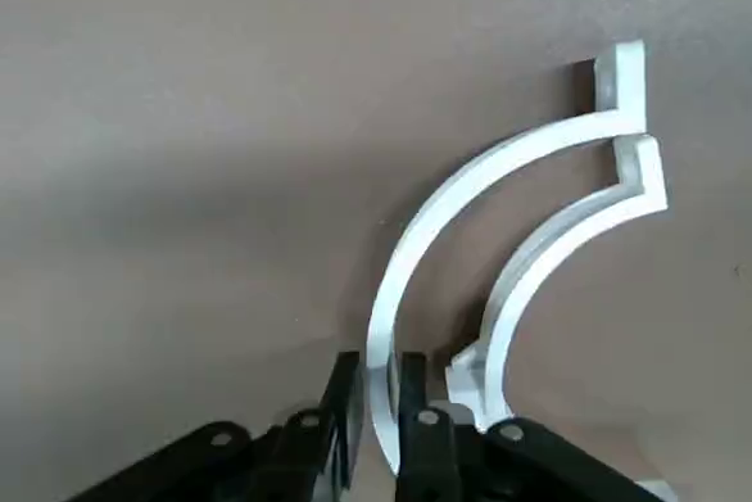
Query: What's the image-vertical offset of the small clamp at (x=544, y=254) from the gripper's line in the wrist camera?
Result: Up 0.038 metres.
Query: Find the distance between the large clamp at (x=454, y=203) and the camera.
Result: 0.148 metres.
Query: What distance is the small clamp at (x=544, y=254) from the camera at?
Result: 0.153 metres.
Query: With respect to the gripper, is the large clamp at (x=454, y=203) located on the left or on the right?
Result: Right.
Query: Does aligning the hand with the small clamp at (x=544, y=254) involve moving right?
Result: Yes.
Query: up or down in the cam view to aim at the large clamp at (x=454, y=203)
Result: Up.
